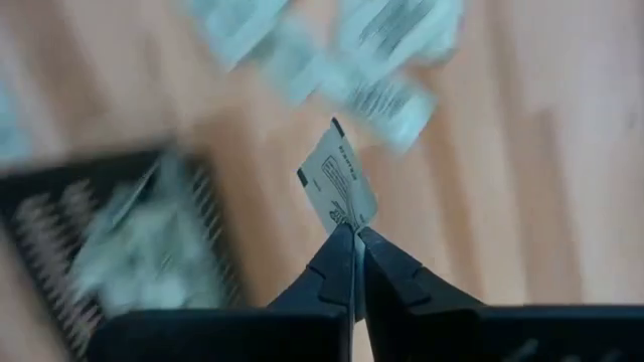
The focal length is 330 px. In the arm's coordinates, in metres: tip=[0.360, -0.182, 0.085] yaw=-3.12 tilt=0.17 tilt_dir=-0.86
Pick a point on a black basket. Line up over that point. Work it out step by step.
Black basket: pixel (52, 197)
Going straight down, the gripper lands at: (362, 177)
Error right in the picture ≈ -0.165 m
Error up in the picture ≈ -0.005 m
Picture right, in the arm's axes = (cos(yaw), sin(yaw)) = (cos(-3.12), sin(-3.12)) = (-1.000, -0.022)
Picture up, in the arm's axes = (-sin(yaw), cos(yaw)) = (0.022, -1.000)
Move = error right × picture right + error up × picture up = -0.165 × (-1.000, -0.022) + (-0.005) × (0.022, -1.000) = (0.165, 0.009) m
New position = tip + move = (0.360, -0.182) + (0.165, 0.009) = (0.525, -0.173) m
Distance to move = √(0.165² + 0.009²) = 0.165 m
Lined up before moving (within 0.02 m)? 0.165 ≥ 0.02, so no
